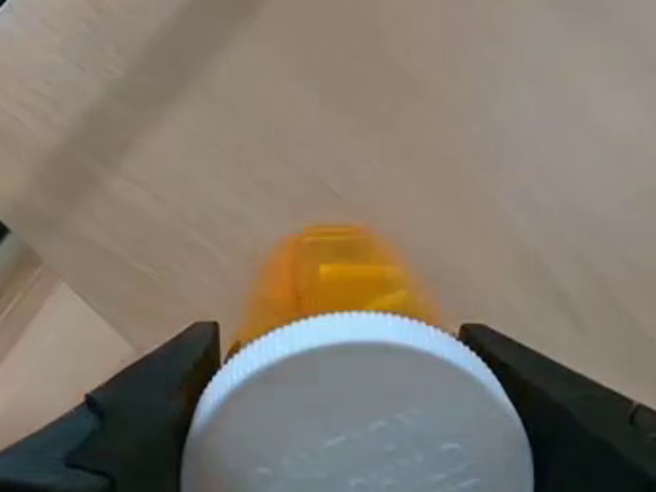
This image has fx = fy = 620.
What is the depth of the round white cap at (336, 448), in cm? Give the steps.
Physical size ≈ 4.2 cm
Opposite edges: (184, 448), (528, 448)
Size in pixels = 528 − 184 = 344 px
Distance from the camera = focal length × physical size ÷ size in pixels = 620 × 4.2 ÷ 344 = 7.6 cm
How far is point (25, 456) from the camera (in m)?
0.06
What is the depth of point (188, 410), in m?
0.08
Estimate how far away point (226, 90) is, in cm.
15.0
